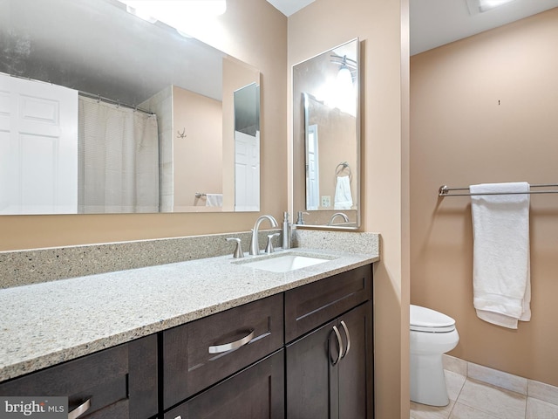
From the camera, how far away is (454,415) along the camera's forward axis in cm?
157

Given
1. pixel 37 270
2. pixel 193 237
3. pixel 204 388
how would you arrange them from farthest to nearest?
pixel 193 237, pixel 37 270, pixel 204 388

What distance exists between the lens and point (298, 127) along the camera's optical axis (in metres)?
1.79

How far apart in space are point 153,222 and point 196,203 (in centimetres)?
22

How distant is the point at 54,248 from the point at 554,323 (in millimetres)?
2584

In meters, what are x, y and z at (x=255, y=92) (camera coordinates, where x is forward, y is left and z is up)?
(1.63, 0.14, 0.69)

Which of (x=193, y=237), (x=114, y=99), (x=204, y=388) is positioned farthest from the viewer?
(x=193, y=237)

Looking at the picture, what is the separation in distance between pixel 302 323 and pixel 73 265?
0.82 metres

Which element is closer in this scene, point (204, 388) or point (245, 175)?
point (204, 388)

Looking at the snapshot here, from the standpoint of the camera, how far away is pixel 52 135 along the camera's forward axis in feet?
3.04

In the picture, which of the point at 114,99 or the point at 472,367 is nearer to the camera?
the point at 114,99

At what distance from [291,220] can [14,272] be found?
1310 millimetres

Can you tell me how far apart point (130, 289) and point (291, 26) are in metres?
1.85

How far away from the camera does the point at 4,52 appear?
0.86m

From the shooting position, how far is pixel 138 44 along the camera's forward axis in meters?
1.16

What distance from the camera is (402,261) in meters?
1.34

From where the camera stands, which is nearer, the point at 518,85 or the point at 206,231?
the point at 206,231

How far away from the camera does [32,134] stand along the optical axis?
2.93 ft

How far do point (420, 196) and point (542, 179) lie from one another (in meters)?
0.71

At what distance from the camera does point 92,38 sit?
1040mm

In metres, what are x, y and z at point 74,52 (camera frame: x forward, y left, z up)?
(0.99, 0.73, 0.56)

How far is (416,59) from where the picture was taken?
223 cm

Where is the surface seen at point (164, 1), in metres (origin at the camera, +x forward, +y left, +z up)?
(1.23, 0.51, 0.92)
